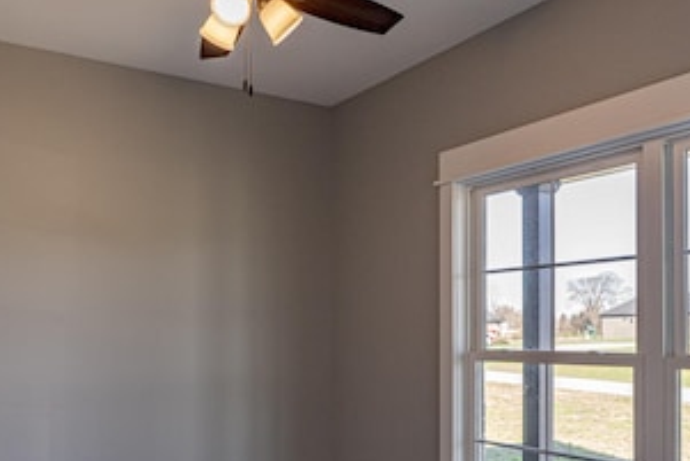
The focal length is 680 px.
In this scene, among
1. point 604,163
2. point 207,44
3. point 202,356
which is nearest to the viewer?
point 207,44

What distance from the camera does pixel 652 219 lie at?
2.60 meters

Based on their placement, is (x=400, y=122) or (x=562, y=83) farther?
(x=400, y=122)

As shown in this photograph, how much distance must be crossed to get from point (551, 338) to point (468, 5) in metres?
1.41

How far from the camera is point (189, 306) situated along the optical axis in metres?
3.51

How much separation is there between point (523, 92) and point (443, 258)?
0.80 meters

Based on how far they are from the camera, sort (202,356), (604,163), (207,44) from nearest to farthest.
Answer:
(207,44), (604,163), (202,356)

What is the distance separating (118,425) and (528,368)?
1946 mm

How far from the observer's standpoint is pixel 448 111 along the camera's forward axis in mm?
3404

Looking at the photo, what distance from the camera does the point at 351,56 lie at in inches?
137

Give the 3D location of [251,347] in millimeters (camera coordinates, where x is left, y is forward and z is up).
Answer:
(532, 3713, -656)

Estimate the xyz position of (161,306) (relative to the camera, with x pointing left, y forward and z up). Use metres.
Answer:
(0.95, 3.41, -0.39)

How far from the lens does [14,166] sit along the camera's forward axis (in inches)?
121

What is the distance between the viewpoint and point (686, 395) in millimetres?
2456

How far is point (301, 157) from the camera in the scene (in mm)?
4060

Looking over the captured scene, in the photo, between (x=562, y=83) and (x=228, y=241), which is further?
(x=228, y=241)

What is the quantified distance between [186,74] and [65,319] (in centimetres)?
141

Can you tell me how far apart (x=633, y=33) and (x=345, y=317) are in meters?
2.03

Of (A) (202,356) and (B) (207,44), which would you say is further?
(A) (202,356)

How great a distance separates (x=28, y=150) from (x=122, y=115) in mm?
508

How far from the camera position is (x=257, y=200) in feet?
12.6

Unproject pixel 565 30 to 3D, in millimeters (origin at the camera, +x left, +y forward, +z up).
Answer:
(-836, 2892, 760)

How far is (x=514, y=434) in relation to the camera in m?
3.05
